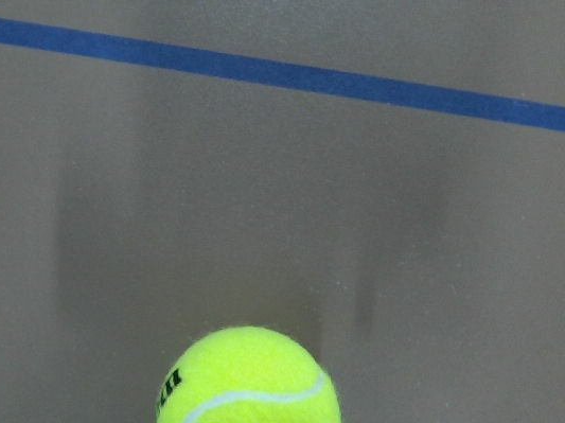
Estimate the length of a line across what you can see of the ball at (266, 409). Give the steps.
True size ≈ 6.4 cm
Endpoints: (156, 409), (339, 409)
Size in the image = 339 - 156 = 183 px
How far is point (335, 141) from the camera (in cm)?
20.9
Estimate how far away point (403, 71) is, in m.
0.207
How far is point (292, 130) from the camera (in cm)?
20.9
